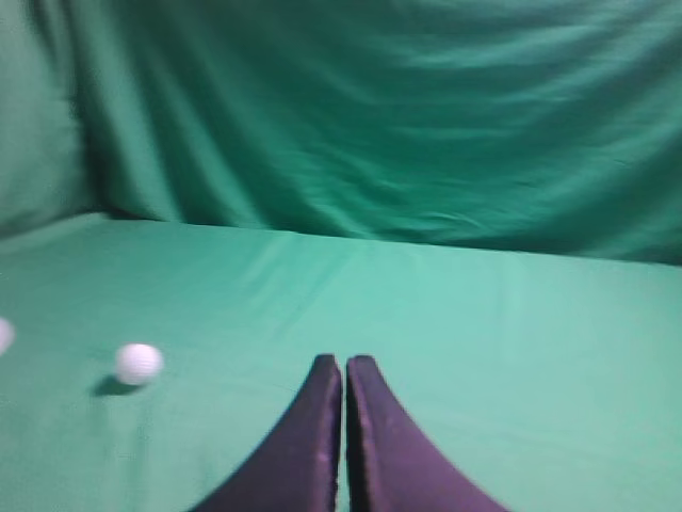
[request] Which object lies further away from the lens, pixel [350, 16] or pixel [390, 461]?
[reply] pixel [350, 16]
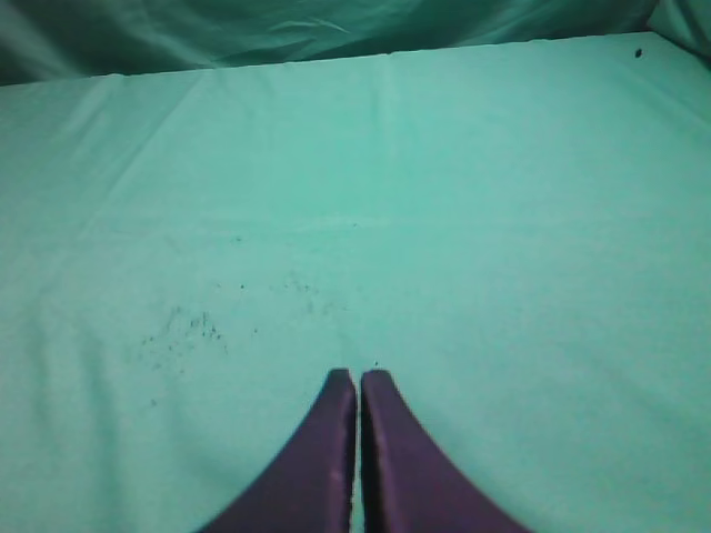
[request] Which object lies further away from the lens, pixel [314, 153] or pixel [263, 111]?
[reply] pixel [263, 111]
